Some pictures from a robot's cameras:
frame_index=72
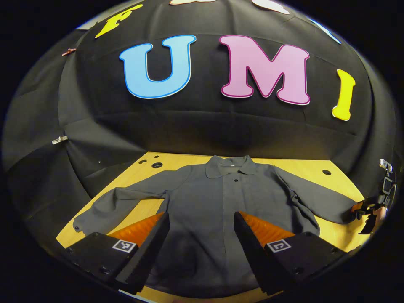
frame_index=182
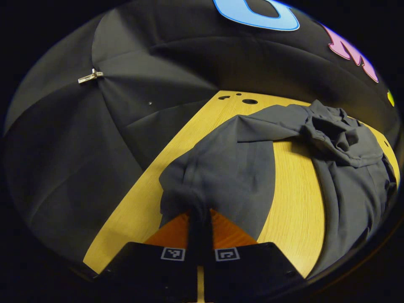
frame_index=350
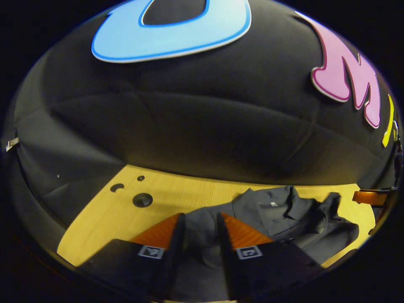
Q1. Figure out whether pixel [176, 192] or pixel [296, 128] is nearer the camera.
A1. Pixel [296, 128].

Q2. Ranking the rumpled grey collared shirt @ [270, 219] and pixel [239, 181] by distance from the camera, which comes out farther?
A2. Pixel [239, 181].

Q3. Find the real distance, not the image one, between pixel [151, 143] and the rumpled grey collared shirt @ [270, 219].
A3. 34.8 cm.

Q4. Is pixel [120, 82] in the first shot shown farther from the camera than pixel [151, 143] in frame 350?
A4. Yes.

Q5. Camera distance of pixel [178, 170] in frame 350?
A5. 37.3 cm.

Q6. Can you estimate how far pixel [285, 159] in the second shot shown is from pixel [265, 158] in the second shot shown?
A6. 4.5 cm.

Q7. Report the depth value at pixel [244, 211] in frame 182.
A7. 13.1 cm.

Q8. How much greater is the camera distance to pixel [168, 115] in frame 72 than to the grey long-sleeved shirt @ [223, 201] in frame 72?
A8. 18.6 cm.

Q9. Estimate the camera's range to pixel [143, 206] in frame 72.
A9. 35.8 cm.

